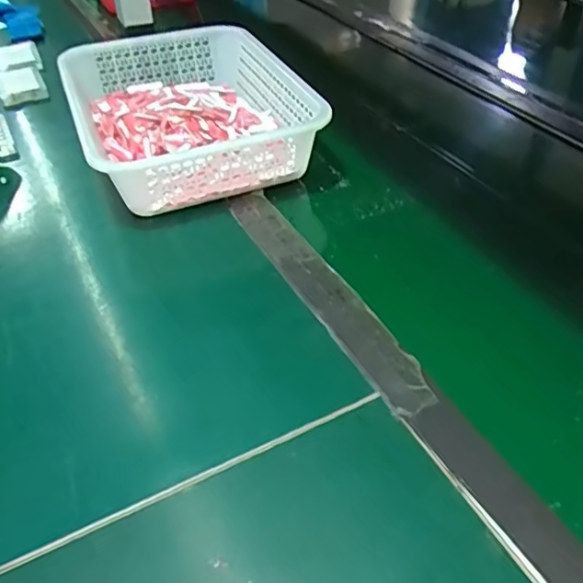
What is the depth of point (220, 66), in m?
0.705
